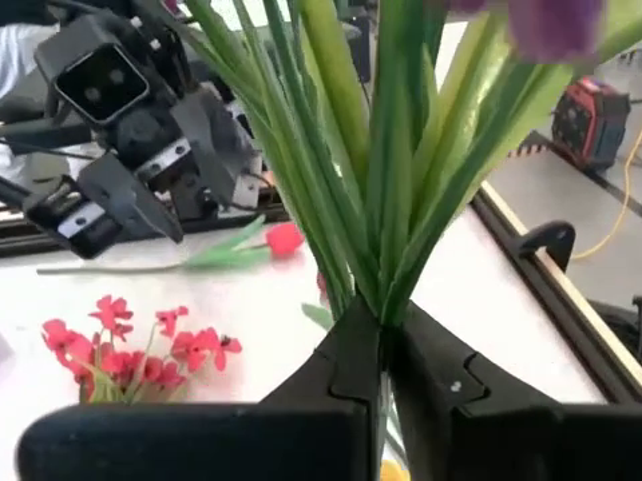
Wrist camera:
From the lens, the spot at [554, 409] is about 3.6 cm away.
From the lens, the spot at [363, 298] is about 10.2 cm away.
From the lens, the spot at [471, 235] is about 51.4 cm away.
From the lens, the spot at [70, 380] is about 40.0 cm away.
